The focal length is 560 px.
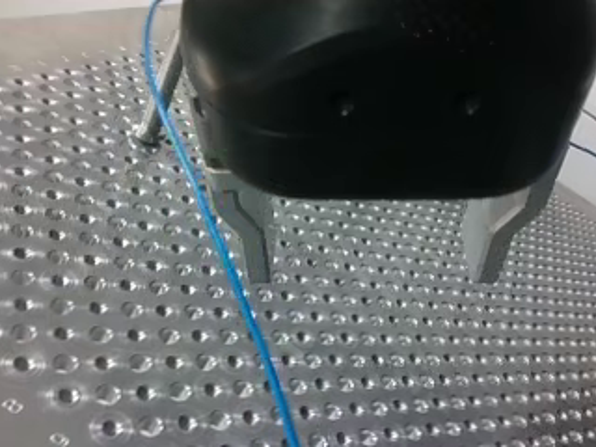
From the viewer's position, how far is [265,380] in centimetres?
25.7

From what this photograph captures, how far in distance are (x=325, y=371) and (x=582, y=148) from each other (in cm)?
103.7

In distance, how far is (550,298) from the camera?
1.502 ft

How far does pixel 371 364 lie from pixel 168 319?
0.358 ft

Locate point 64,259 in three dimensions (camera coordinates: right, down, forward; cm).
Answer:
(-10.4, 1.6, 25.9)

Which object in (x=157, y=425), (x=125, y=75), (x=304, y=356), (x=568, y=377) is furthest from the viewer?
(x=125, y=75)

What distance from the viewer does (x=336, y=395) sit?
26.9cm

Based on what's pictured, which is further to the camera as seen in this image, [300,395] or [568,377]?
[568,377]

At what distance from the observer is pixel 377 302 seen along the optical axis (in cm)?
34.1

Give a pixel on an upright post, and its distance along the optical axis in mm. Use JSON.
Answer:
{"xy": [155, 118], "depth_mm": 353}

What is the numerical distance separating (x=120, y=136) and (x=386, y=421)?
0.225 m

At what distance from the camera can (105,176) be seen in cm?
31.6

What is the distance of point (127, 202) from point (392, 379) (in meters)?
0.169

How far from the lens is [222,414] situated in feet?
0.765

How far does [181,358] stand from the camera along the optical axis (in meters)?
0.245

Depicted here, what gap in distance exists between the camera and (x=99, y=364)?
22.6 centimetres

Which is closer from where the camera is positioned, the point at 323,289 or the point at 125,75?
the point at 323,289

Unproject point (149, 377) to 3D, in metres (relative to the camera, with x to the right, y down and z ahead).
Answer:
(-0.060, 0.062, 0.232)
